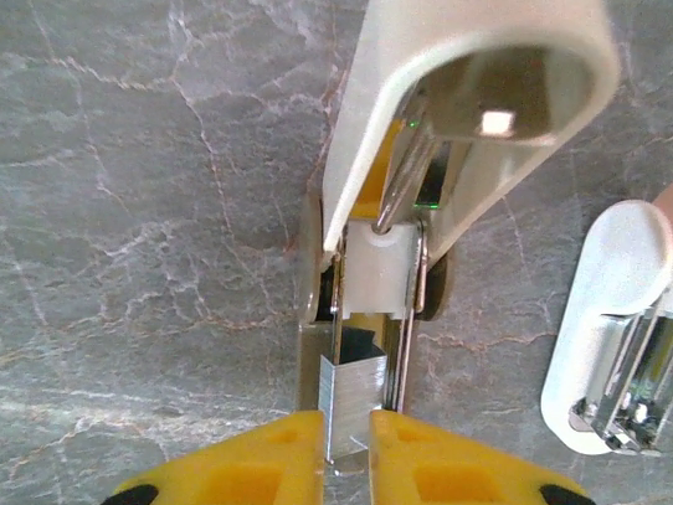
**Question:** Which is nearer to us in this shot, pixel (256, 174) or the beige stapler seen at (467, 94)?
**Answer:** the beige stapler seen at (467, 94)

**Question:** Pixel (476, 324) or pixel (328, 369), farther from camera?
**Answer:** pixel (476, 324)

**Question:** Judge whether pixel (271, 194) lies more than 14 centimeters away from the camera.
**Answer:** no

**Question:** Can you tell if pixel (566, 392) is closer to the camera than pixel (149, 34)?
**Answer:** no

**Question:** How far away does pixel (175, 73) sit from the point where this was shot?
**Answer:** approx. 9.9 centimeters

